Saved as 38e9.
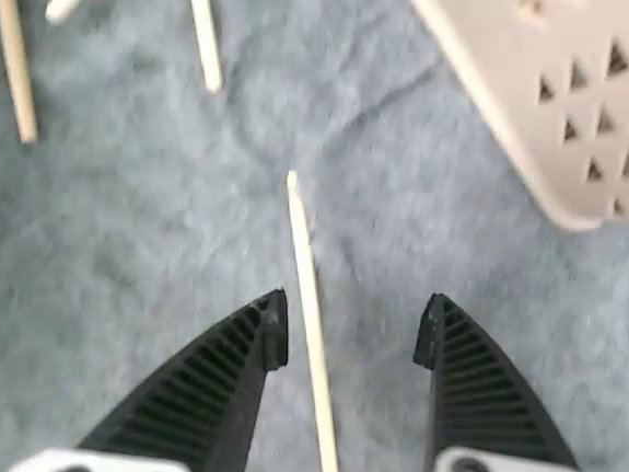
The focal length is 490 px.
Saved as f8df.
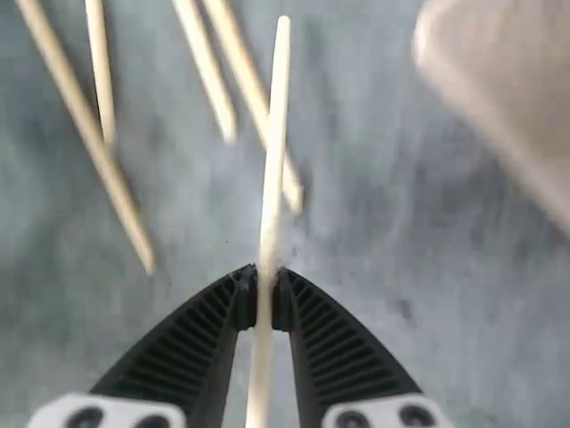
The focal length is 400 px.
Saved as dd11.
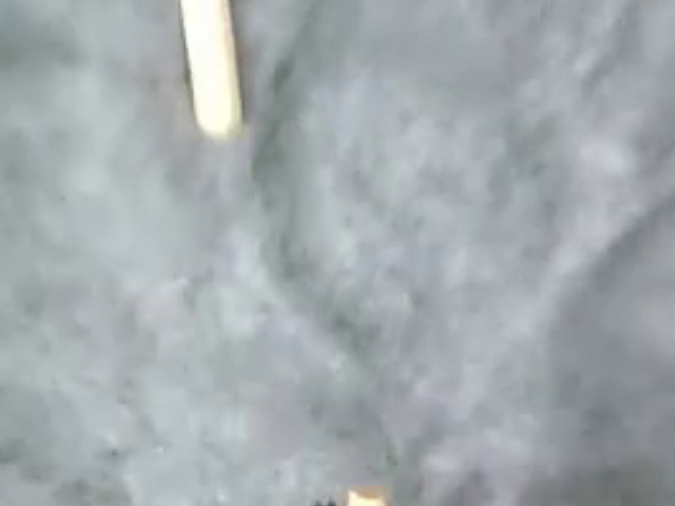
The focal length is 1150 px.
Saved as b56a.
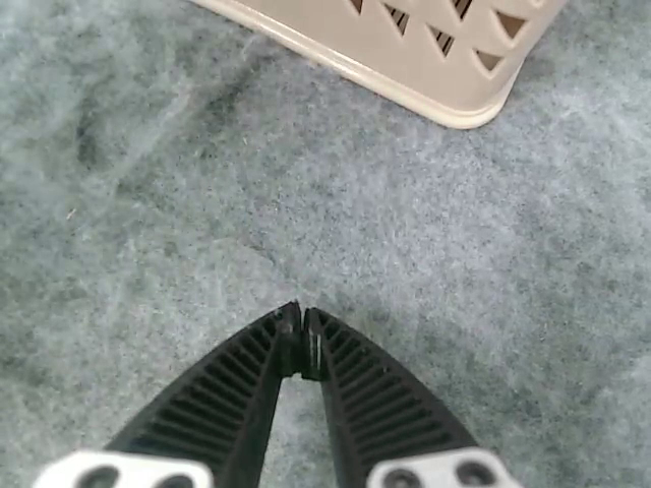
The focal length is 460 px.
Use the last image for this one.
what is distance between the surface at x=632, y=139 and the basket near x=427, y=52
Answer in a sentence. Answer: A straight line from the surface at x=632, y=139 to the basket near x=427, y=52 would be 0.092 metres long.
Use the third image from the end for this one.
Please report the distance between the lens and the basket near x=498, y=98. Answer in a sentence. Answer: Relative to the camera, the basket near x=498, y=98 sits at a depth of 0.156 metres.
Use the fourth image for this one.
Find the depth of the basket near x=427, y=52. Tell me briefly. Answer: The basket near x=427, y=52 is at a depth of 0.151 metres.
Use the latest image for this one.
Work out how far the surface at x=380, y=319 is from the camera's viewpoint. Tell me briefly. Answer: The surface at x=380, y=319 sits 0.152 metres from the camera.
